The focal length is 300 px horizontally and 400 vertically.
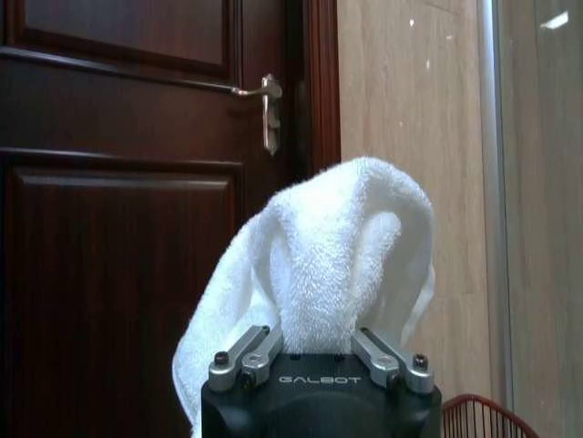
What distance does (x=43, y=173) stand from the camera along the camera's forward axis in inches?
21.70

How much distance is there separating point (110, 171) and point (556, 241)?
1022 millimetres

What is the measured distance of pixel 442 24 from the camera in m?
0.82

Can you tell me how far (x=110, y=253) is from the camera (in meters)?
0.59

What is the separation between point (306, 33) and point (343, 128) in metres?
0.18

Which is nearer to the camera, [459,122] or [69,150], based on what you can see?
[69,150]

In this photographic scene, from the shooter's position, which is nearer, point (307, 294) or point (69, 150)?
point (307, 294)

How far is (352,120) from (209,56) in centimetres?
34.4

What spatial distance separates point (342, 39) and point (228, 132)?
31.0 centimetres

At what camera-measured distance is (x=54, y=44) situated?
22.30 inches

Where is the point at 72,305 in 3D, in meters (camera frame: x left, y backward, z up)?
(0.418, -0.566, -0.117)

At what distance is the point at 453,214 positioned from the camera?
2.637 ft

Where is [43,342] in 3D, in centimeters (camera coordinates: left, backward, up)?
(45.7, -54.9, -16.5)

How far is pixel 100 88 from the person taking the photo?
0.59m

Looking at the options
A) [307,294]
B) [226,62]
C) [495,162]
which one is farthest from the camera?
[495,162]

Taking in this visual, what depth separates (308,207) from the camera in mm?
181

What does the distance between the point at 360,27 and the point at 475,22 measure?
418 mm

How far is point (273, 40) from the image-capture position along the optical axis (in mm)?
730

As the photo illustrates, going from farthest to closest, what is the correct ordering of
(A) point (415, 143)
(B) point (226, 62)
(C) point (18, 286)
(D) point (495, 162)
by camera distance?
(D) point (495, 162), (A) point (415, 143), (B) point (226, 62), (C) point (18, 286)

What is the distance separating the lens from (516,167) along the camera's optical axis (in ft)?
2.66

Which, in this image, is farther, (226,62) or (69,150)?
(226,62)

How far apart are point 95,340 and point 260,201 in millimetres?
392

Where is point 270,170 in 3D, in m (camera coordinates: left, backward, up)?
(0.055, -0.714, 0.094)
